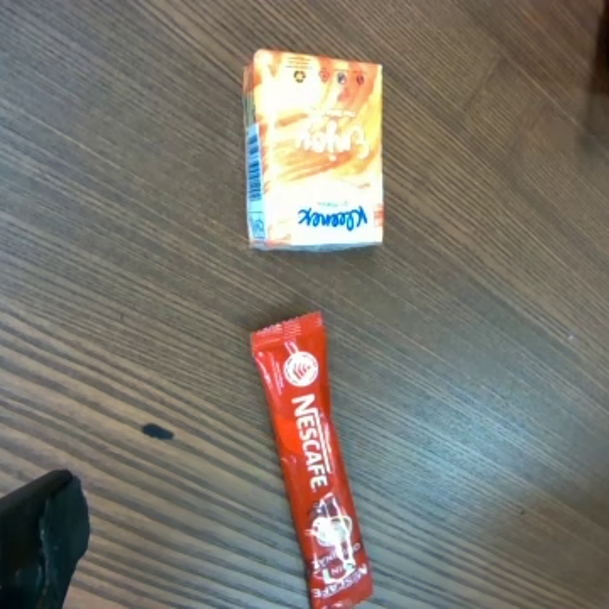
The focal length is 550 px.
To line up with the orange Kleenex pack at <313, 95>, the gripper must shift left.
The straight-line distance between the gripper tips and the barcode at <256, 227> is 14.7 centimetres.
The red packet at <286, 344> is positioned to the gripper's left.
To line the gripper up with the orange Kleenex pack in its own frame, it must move 5.2 centimetres up.
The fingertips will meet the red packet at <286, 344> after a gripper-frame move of 3.2 centimetres left, 4.8 centimetres down and 13.6 centimetres forward.
